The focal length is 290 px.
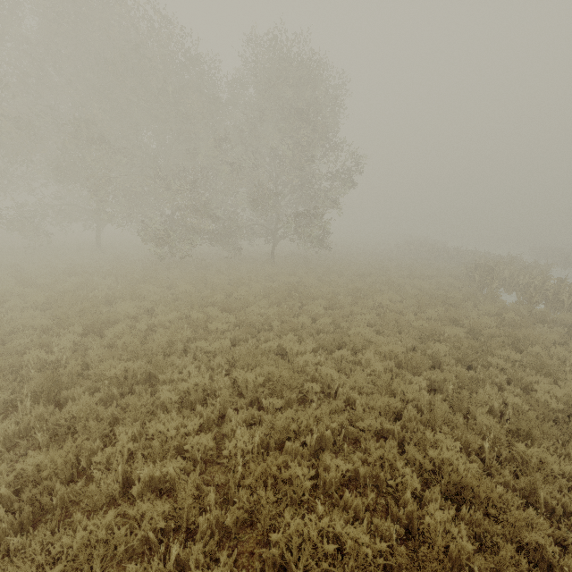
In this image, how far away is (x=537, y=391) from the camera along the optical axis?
21.3ft

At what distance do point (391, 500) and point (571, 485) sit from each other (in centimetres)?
288

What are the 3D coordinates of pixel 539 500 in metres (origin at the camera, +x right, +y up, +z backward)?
(3.58, -3.04, -4.04)

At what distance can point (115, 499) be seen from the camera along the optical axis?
3914 mm

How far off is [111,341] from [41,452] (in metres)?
3.67

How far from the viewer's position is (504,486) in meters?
4.38

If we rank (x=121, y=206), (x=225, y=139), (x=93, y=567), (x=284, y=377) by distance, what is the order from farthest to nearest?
(x=121, y=206) → (x=225, y=139) → (x=284, y=377) → (x=93, y=567)

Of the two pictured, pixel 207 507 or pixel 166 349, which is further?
pixel 166 349

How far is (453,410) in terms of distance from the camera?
6.05 metres

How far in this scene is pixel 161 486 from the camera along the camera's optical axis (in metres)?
4.10

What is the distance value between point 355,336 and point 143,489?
6.48 meters

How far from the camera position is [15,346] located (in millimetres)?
7227

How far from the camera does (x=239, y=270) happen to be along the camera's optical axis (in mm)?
18484

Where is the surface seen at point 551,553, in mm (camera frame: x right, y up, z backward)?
(3027, -3047, -3256)

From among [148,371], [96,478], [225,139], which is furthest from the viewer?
[225,139]

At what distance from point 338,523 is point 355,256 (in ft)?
81.8

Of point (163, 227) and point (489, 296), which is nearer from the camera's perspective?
point (489, 296)

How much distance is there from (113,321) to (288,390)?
267 inches

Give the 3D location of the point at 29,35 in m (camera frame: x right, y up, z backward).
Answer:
(-15.76, 15.38, -17.55)

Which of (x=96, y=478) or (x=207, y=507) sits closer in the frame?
(x=207, y=507)

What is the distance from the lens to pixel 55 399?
5.59 metres

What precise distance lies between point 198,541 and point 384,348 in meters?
5.83

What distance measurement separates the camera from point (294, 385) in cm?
598
